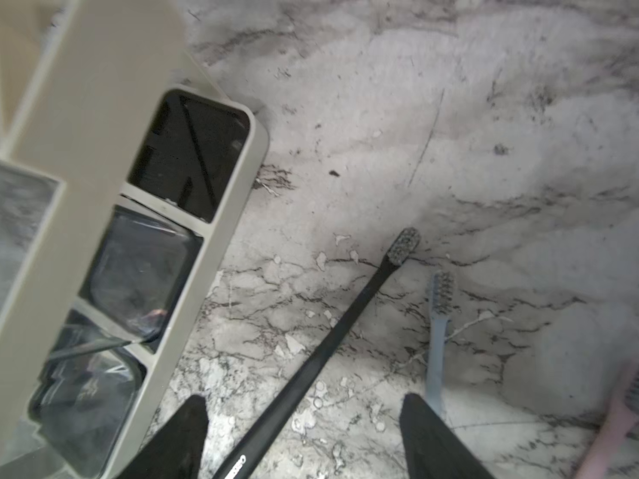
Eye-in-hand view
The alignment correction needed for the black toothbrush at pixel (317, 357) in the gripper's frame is 0.3 in to the right and 1.3 in down.
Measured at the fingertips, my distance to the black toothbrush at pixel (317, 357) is 2.6 in.
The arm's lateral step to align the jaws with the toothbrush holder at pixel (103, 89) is 2.7 in to the left.
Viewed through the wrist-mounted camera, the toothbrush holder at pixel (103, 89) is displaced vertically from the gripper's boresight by 3.5 in up.
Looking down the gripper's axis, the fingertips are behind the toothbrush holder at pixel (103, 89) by 1.8 in.
